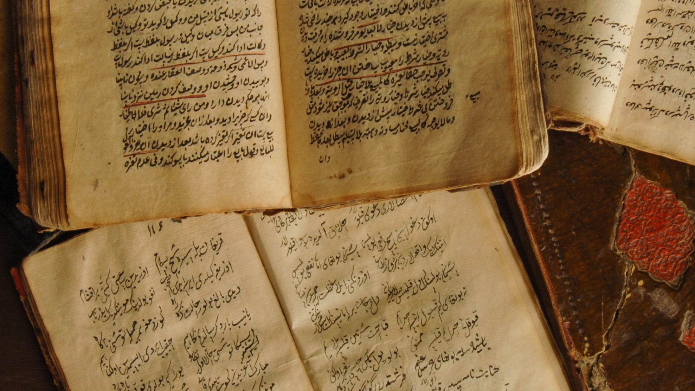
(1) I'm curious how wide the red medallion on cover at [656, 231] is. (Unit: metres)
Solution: about 0.042 meters
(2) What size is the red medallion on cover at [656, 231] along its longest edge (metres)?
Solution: about 0.060 meters
